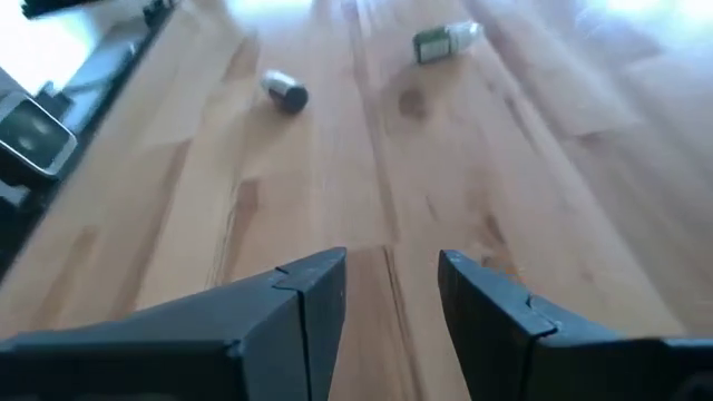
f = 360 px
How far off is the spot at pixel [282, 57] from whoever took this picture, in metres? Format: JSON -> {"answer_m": 0.312}
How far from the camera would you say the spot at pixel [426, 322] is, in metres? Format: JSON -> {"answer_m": 0.145}
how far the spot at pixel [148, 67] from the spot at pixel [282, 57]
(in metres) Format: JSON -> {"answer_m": 0.151}
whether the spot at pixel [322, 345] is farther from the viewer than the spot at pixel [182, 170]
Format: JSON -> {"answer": false}
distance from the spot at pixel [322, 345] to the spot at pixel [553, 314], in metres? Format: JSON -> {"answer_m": 0.044}
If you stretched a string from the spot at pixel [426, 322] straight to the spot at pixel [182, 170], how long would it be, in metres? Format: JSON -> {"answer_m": 0.187}
